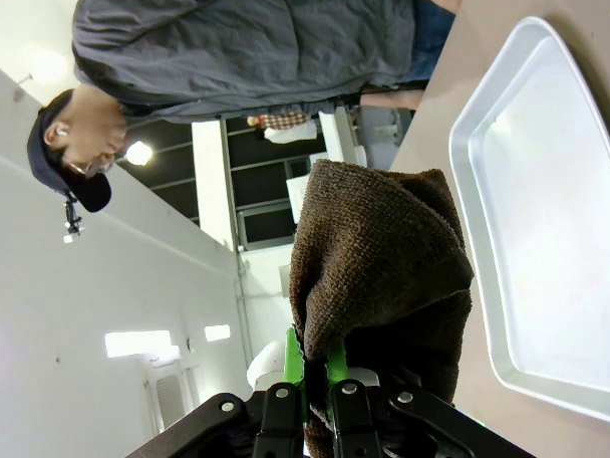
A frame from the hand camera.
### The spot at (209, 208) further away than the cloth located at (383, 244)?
yep

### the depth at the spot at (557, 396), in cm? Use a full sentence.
The range from the camera to the spot at (557, 396) is 29.0 cm.

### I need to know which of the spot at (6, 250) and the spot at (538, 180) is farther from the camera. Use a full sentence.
Seen from the camera, of the spot at (6, 250) and the spot at (538, 180) the further one is the spot at (6, 250).

